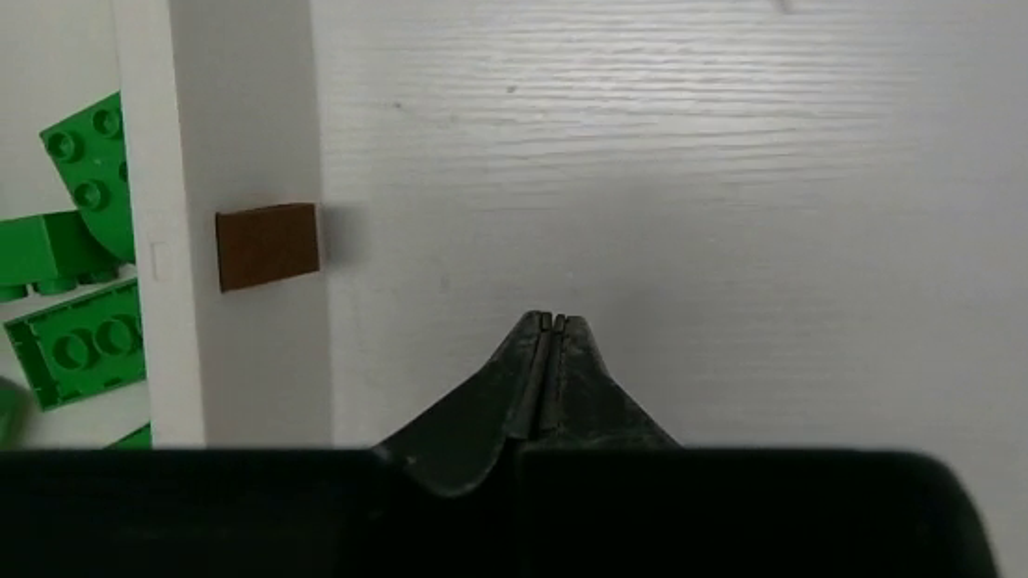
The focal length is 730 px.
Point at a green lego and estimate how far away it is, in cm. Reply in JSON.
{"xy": [80, 348], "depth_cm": 23.6}
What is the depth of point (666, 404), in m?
0.245
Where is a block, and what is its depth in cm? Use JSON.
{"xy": [266, 242], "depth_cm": 19.6}
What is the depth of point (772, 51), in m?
0.228
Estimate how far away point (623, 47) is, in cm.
23.1
